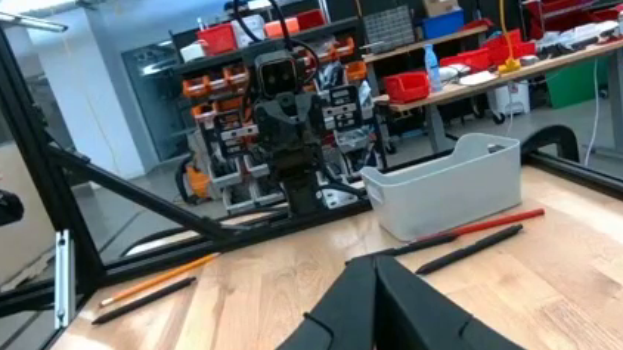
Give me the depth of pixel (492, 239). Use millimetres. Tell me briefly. In camera coordinates, pixel (492, 239) has a depth of 536 mm.
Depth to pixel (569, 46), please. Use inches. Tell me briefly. From where the picture was taken, pixel (569, 46) is about 102.8 in away.
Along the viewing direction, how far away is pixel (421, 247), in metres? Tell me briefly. Looking through the camera, pixel (421, 247) is about 0.576 m away.
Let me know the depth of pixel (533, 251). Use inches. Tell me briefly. Along the camera's viewing axis, pixel (533, 251) is 19.5 in out.
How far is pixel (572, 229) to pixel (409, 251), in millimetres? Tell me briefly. Measured point to point, pixel (572, 229) and pixel (409, 251) are 182 mm apart.
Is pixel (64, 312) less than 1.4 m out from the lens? Yes
